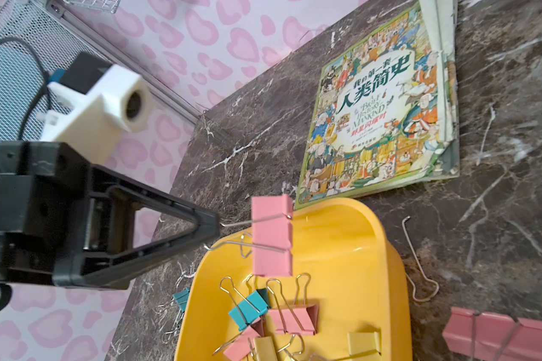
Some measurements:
If a cursor moved straight across the picture from left to right, would it pass the pink binder clip before the picture book? Answer: yes
In a pixel editor, which arrow, right or left, would you hold to drag a marker placed on the pink binder clip over to the picture book? Answer: right
